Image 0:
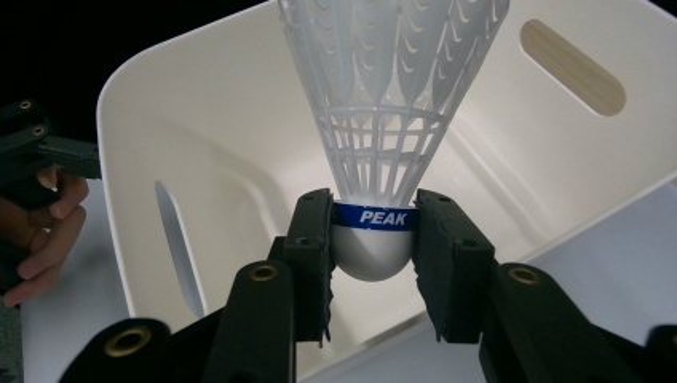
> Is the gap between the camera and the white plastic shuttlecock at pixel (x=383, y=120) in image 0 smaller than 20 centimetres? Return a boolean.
true
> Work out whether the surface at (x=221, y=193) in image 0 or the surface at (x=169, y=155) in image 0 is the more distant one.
Probably the surface at (x=221, y=193) in image 0.
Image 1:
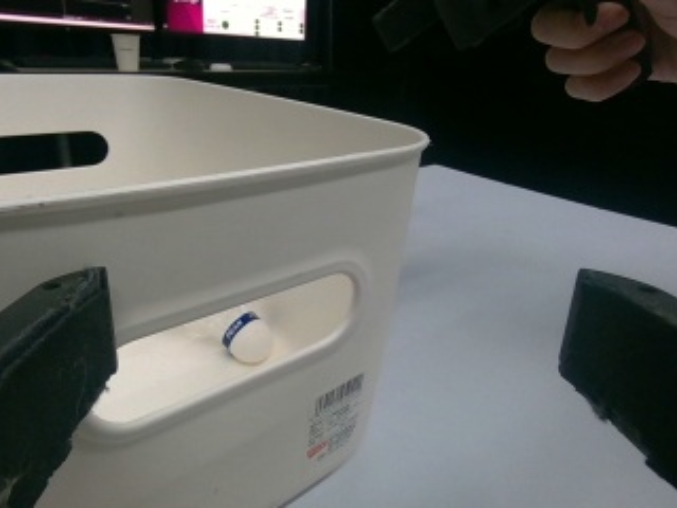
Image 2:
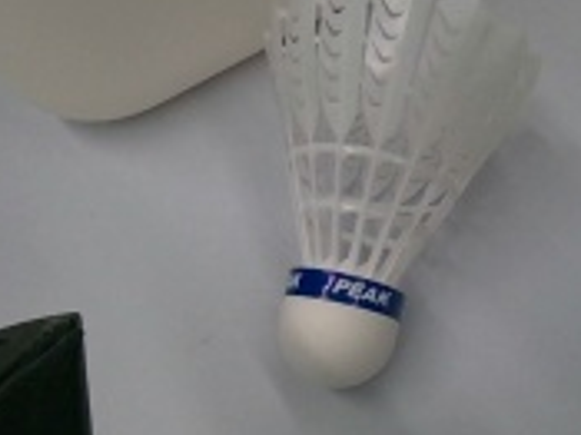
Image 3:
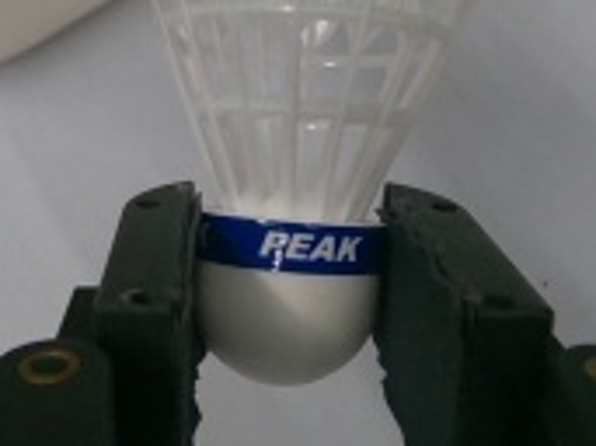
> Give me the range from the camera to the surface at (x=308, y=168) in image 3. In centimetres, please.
That's 7.6 centimetres.
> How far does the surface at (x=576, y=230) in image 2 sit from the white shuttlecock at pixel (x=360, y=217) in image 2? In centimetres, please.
It's about 6.0 centimetres.
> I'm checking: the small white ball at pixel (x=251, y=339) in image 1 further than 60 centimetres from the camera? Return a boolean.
false
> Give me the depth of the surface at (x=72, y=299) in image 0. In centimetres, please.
Depth: 27.8 centimetres.
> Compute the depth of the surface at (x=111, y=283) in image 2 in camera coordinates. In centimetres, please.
Maybe 19.1 centimetres.
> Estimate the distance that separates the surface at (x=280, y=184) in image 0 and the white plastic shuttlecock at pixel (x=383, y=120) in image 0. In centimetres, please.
Around 23.7 centimetres, point to point.
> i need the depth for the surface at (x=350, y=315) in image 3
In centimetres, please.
I'd say 8.4 centimetres.
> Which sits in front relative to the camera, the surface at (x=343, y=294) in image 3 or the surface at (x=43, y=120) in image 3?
That's the surface at (x=343, y=294) in image 3.
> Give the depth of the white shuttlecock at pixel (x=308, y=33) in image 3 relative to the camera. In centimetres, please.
7.1 centimetres or so.
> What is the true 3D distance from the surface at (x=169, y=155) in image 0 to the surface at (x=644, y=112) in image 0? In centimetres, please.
It's about 26.9 centimetres.
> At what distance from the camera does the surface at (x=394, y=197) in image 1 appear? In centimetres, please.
15.8 centimetres, roughly.
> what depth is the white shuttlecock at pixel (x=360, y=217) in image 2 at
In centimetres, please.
The white shuttlecock at pixel (x=360, y=217) in image 2 sits about 14.8 centimetres away.
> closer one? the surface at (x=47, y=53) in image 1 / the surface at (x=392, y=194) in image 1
It's the surface at (x=392, y=194) in image 1.
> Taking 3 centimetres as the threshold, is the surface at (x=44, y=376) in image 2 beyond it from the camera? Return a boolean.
true
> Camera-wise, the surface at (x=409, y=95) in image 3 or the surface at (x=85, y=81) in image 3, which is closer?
The surface at (x=409, y=95) in image 3 is closer to the camera.
